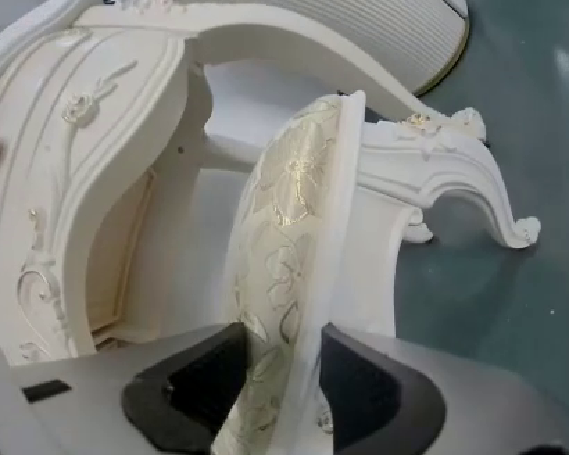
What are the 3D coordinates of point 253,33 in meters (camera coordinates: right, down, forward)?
(-0.038, -0.242, 0.205)

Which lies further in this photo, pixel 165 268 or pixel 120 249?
pixel 165 268

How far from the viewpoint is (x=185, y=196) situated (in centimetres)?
46.8

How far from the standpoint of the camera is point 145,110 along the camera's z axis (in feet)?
0.429

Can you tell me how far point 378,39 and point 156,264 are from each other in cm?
73.3

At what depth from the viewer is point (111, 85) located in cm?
12.0

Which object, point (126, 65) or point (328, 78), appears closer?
point (126, 65)

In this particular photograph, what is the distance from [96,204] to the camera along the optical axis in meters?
0.129

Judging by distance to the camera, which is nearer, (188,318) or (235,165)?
(188,318)

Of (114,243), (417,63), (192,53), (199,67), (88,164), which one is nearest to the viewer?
(88,164)

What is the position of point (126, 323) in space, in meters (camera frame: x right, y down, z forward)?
(-0.319, 0.197, 0.346)

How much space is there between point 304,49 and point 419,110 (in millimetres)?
213

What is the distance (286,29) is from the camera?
204mm

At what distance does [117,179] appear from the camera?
5.44 inches

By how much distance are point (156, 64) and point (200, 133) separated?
328 millimetres

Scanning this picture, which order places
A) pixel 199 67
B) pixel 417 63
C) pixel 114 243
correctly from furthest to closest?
pixel 417 63, pixel 114 243, pixel 199 67

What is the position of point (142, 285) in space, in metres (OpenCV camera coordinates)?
(-0.300, 0.123, 0.387)

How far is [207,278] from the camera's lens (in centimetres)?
49.1

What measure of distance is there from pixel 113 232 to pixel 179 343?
1.100 ft

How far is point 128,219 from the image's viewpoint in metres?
0.350

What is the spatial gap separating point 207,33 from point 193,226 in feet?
1.326

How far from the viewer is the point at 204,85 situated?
0.319m

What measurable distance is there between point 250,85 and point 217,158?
0.336 m
